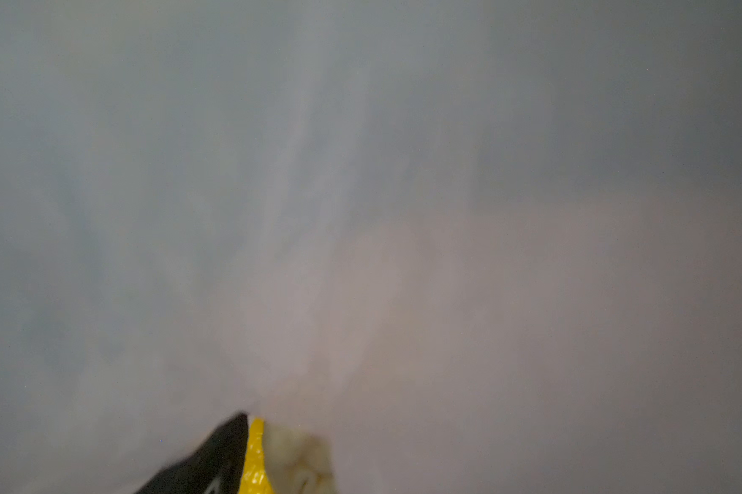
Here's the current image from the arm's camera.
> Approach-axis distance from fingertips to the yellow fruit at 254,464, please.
19 millimeters
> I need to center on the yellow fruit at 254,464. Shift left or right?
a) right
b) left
b
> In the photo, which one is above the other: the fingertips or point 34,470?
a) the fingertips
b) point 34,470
a
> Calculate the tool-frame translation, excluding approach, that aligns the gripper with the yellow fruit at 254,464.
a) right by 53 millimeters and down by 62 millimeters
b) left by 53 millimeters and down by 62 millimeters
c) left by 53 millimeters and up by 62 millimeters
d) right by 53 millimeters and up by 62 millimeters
b
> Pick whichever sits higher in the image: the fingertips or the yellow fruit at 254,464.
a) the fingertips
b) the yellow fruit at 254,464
a
